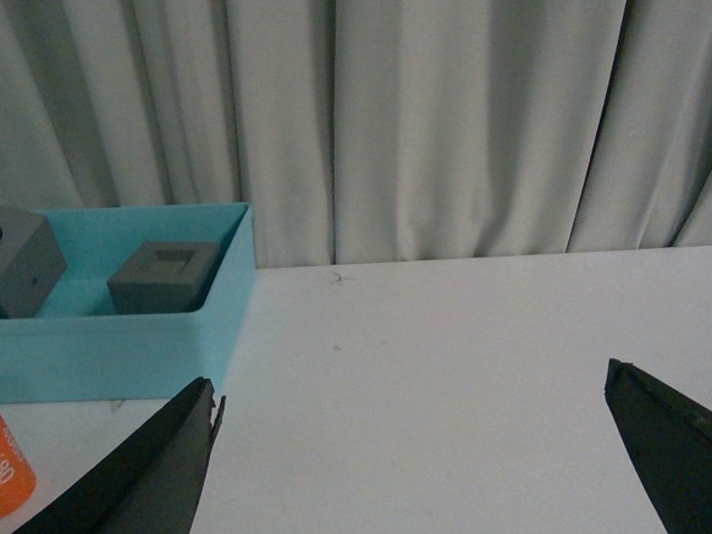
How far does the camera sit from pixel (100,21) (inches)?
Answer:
19.3 in.
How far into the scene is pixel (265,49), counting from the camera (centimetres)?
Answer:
50.9 cm.
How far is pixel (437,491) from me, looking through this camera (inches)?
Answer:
14.7 in.
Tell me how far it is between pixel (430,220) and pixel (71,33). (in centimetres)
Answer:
45.7 cm.
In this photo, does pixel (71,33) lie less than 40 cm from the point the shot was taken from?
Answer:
No.
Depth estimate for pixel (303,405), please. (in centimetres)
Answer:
45.1 cm.
